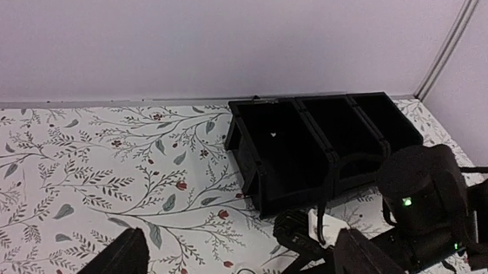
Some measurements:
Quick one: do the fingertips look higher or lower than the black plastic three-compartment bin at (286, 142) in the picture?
Lower
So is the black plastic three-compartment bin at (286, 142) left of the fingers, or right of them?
Right
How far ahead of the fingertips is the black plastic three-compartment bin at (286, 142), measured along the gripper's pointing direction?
~370 millimeters
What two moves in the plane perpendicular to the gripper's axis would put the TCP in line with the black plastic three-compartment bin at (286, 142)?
Right by 81 millimeters, down by 211 millimeters
